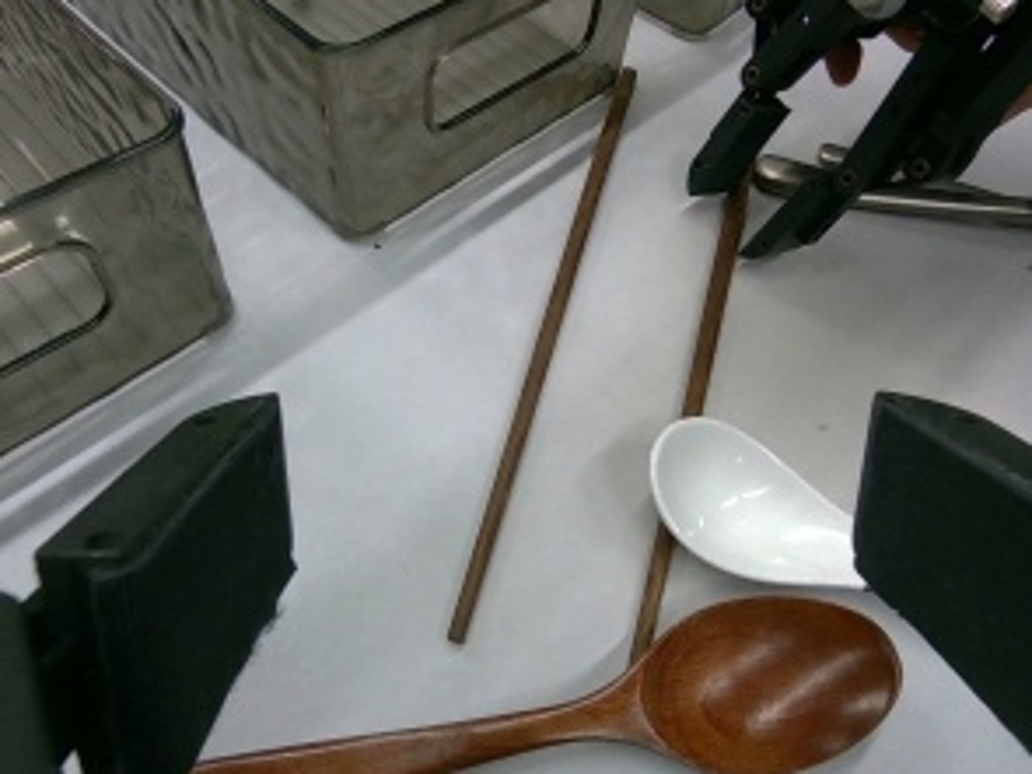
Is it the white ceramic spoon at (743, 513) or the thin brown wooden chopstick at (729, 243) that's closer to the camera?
The white ceramic spoon
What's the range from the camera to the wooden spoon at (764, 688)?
18.6 cm
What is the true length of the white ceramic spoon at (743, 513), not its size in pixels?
6.0 cm
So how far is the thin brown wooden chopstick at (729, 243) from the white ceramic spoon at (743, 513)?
11.4 cm
